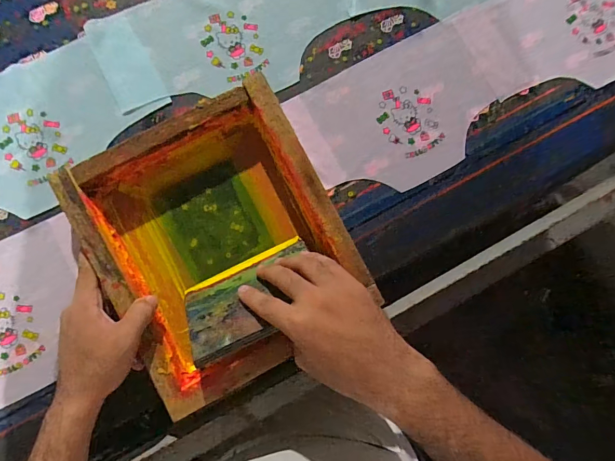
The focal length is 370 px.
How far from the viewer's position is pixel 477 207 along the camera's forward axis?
18.75 inches

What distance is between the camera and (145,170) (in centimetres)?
41.2

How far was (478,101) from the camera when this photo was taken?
1.572ft

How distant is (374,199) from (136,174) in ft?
0.926

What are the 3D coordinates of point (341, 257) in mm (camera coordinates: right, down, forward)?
(34, 29, 388)

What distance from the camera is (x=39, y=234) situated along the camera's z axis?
40.3 centimetres

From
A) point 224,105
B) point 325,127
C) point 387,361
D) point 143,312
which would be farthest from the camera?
point 325,127

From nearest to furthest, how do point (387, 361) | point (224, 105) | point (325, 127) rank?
point (387, 361)
point (224, 105)
point (325, 127)

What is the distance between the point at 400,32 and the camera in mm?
478

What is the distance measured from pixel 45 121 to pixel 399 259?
45.1 cm

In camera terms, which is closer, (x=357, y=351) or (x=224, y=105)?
(x=357, y=351)

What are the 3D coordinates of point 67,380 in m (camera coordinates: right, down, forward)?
(-0.223, 0.139, 0.328)

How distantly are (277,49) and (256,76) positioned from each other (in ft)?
0.281

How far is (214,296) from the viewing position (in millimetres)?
382

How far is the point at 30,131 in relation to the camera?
413mm

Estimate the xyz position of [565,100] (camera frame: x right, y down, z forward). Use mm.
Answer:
(331, -167, 491)

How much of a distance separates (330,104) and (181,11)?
0.715 ft

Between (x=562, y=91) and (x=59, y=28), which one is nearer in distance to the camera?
(x=59, y=28)

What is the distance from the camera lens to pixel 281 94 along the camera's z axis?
449mm

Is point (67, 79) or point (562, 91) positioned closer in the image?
point (67, 79)

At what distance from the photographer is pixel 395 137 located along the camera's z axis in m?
0.460

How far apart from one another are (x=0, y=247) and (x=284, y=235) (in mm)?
326

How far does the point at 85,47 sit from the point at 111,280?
28.8cm
